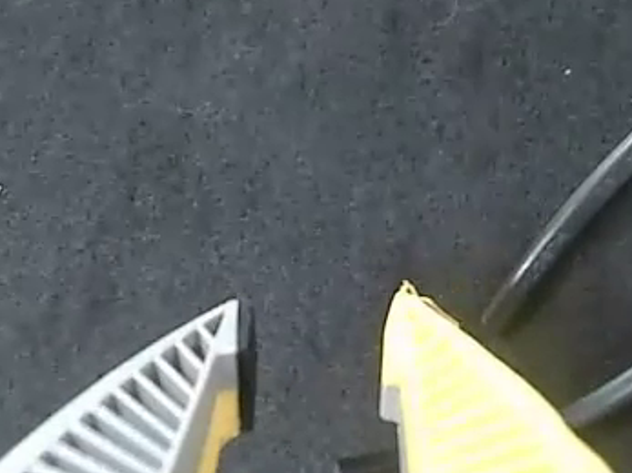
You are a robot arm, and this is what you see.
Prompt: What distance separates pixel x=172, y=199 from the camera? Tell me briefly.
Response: The camera depth at pixel x=172, y=199 is 16.4 centimetres.

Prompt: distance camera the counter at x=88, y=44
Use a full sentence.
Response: The distance from the camera to the counter at x=88, y=44 comes out to 17.4 centimetres.

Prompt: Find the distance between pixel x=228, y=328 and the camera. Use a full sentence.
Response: Seen from the camera, pixel x=228, y=328 lies at a depth of 11.9 centimetres.

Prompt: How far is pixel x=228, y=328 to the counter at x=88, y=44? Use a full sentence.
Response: Going straight from pixel x=228, y=328 to the counter at x=88, y=44 covers 8.5 centimetres.

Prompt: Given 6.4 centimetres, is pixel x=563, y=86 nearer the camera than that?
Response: No.

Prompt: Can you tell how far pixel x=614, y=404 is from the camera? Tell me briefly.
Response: Pixel x=614, y=404 is at a depth of 13.6 centimetres.

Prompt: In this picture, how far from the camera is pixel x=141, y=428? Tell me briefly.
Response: The camera sees pixel x=141, y=428 at a depth of 9.9 centimetres.

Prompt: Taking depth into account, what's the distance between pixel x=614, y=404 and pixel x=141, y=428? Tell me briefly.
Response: The estimated distance from pixel x=141, y=428 to pixel x=614, y=404 is 7.8 centimetres.

